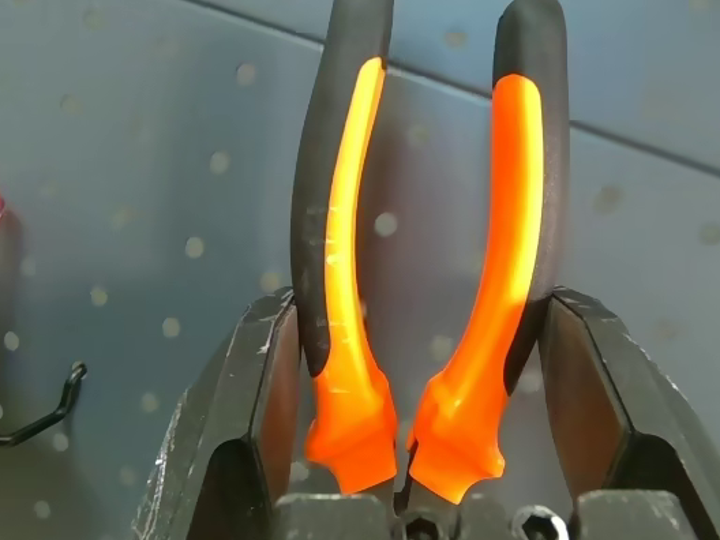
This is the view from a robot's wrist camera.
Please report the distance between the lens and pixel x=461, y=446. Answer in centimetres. 11.4 centimetres
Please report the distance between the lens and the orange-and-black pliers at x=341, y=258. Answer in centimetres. 11.7 centimetres
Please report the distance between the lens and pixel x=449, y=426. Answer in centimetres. 11.3 centimetres
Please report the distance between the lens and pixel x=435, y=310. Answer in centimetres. 13.8 centimetres
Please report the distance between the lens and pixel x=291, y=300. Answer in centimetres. 12.0 centimetres
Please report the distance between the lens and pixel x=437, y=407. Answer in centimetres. 11.4 centimetres
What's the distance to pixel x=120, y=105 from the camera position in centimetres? 15.5 centimetres
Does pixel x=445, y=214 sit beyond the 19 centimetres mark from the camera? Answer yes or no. no
